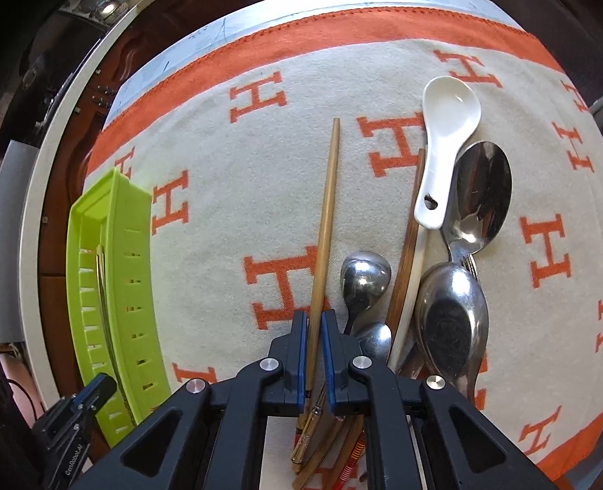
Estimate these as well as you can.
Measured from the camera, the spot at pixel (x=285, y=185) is 142 mm away.
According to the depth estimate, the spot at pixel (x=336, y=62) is 145 mm from the camera.
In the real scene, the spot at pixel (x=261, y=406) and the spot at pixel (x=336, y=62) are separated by 216 mm, point to point.
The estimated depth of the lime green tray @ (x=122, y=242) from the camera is 141 mm.
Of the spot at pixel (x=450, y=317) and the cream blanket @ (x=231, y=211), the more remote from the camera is the cream blanket @ (x=231, y=211).
